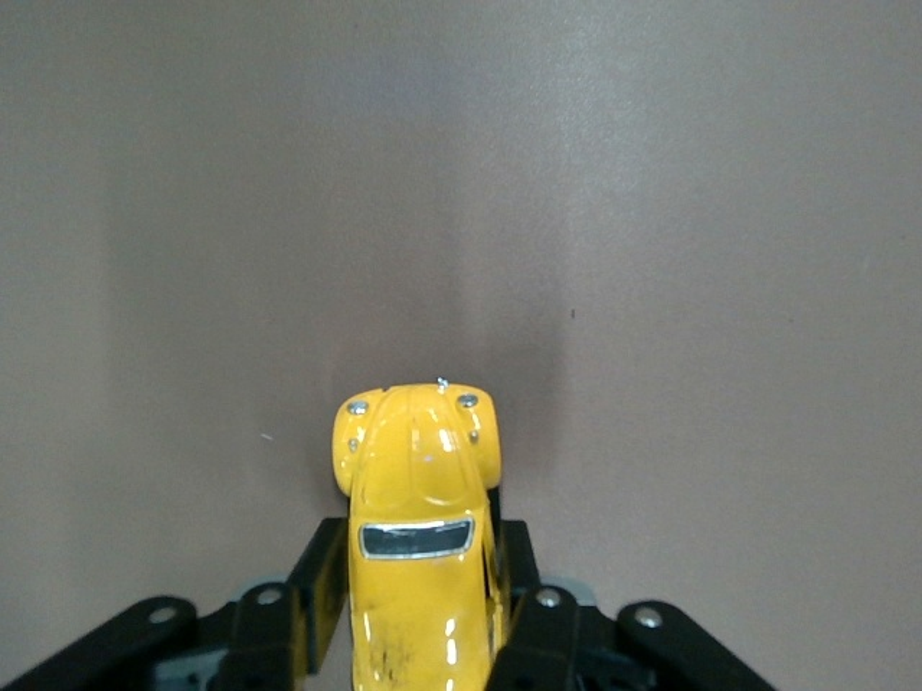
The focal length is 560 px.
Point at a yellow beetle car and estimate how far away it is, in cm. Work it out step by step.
Location: (418, 467)
Endpoints: (349, 545), (495, 531)
Size in the image = sqrt((495 - 349)**2 + (545 - 531)**2) = 147 px
Real size ~ 3.7 cm
Depth = focal length * real size / size in the image = 560 * 3.7 / 147 = 14.1 cm
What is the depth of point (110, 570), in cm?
17.0
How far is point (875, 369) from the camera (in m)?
0.169
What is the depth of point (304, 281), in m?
0.168
